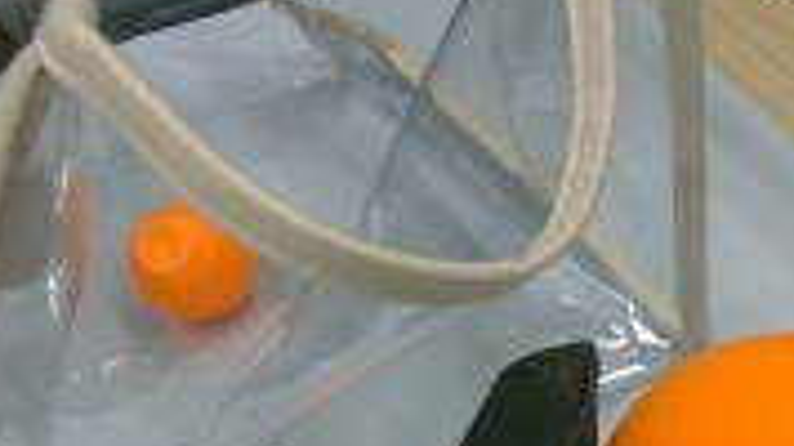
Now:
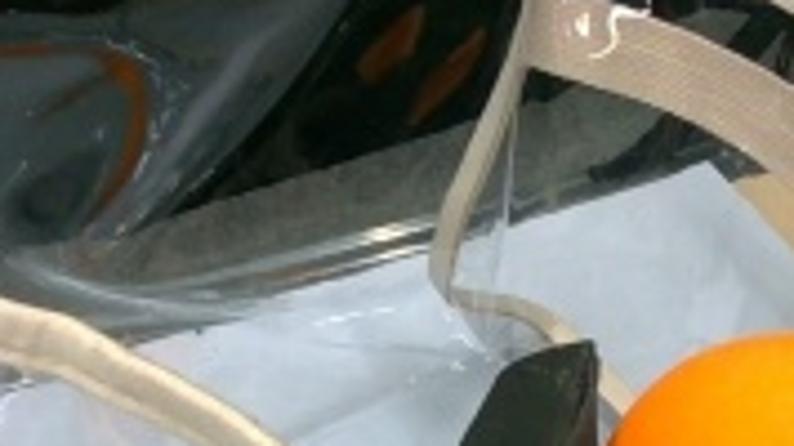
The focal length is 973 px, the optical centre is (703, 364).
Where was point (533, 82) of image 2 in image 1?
out of view
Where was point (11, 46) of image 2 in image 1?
out of view
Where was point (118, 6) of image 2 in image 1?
out of view
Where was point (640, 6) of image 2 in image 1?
out of view
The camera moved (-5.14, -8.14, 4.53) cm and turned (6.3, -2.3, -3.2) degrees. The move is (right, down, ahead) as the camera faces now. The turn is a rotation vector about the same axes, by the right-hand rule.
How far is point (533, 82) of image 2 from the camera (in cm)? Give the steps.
Same point in image 1: out of view, so can't triangulate
Depth by eye ~ 30.8 cm
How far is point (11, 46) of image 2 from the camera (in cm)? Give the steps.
Same point in image 1: out of view, so can't triangulate
Depth by eye ~ 20.5 cm
